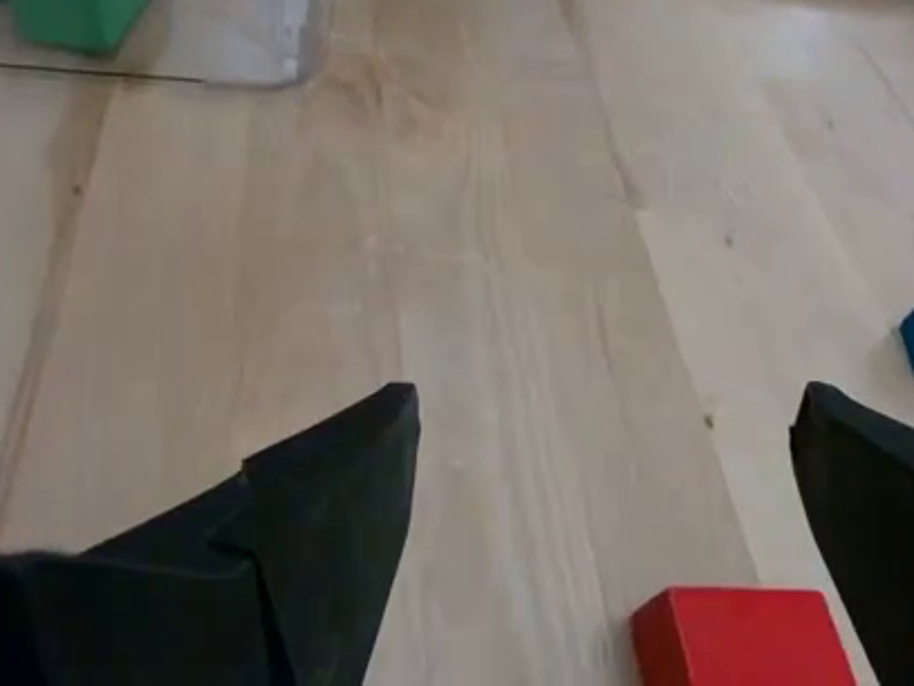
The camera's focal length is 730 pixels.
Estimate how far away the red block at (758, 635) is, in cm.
18.8
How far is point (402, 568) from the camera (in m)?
0.182
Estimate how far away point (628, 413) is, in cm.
22.8
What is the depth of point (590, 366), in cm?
23.5
